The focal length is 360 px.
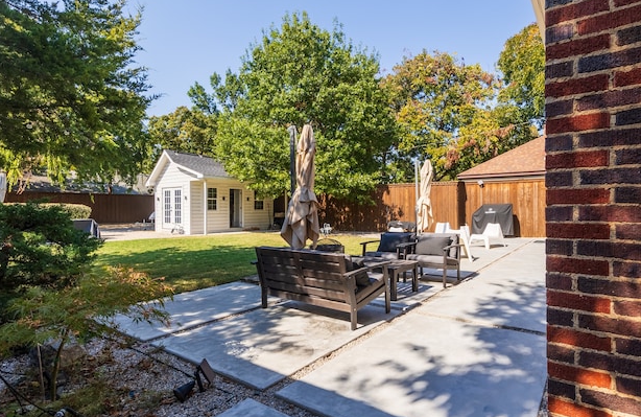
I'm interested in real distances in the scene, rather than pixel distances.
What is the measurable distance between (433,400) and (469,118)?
23579mm

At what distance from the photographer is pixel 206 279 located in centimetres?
698

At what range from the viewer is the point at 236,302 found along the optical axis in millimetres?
5378

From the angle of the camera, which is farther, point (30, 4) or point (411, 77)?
point (411, 77)

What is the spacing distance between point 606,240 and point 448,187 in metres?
14.9

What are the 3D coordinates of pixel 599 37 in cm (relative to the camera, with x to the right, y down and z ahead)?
(106, -65, 135)

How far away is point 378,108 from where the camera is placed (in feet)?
57.7

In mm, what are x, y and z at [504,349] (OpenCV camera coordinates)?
(1825, 1395, 3555)

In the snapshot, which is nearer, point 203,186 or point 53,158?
point 53,158

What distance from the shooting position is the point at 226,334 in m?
4.11

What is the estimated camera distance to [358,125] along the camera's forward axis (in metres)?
16.5

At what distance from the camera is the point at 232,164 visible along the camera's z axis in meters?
17.2

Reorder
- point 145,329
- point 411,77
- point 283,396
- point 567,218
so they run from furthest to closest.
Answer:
point 411,77 > point 145,329 > point 283,396 > point 567,218

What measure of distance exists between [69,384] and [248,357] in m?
1.50

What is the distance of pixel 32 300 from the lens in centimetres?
267

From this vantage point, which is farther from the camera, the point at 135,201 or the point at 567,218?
the point at 135,201

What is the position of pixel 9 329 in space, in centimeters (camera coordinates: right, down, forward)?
(-208, 81, 243)

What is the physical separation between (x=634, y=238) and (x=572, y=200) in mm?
233

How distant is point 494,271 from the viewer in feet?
24.6

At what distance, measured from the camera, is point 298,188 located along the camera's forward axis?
5493 mm

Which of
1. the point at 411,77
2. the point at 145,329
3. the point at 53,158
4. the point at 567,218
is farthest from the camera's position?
the point at 411,77

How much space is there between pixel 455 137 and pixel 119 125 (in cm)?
2228

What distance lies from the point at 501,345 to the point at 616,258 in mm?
2727
